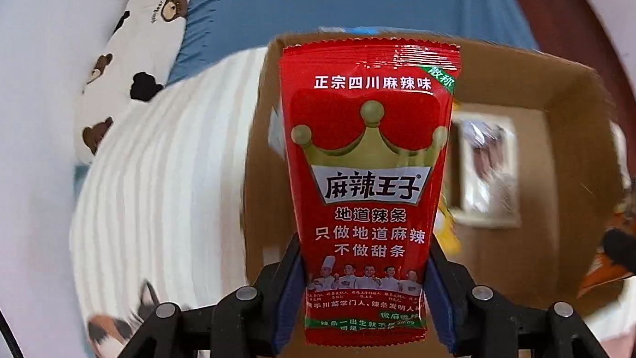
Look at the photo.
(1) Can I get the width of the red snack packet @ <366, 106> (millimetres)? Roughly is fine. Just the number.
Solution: 48
